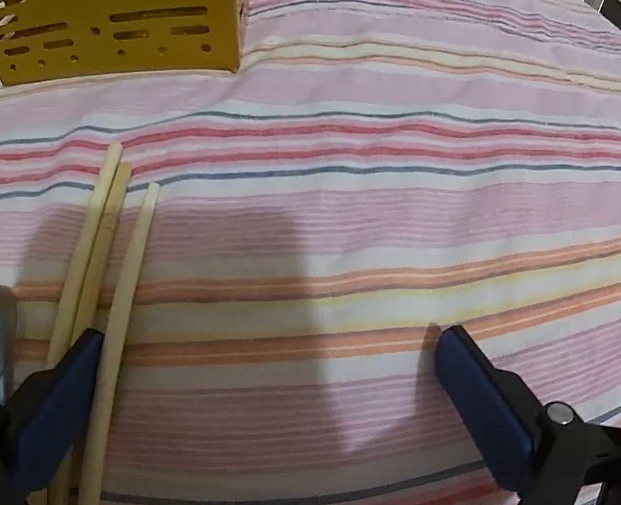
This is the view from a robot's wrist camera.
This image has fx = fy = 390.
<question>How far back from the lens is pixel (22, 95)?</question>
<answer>Approximately 6.1 inches</answer>
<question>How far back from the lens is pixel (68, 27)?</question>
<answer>Approximately 5.7 inches</answer>
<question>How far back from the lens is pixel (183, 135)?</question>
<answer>Approximately 5.7 inches</answer>
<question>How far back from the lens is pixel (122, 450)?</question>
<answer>Approximately 3.4 inches</answer>
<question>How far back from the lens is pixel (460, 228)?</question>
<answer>Approximately 5.3 inches</answer>
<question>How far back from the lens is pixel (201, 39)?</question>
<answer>Approximately 6.4 inches</answer>
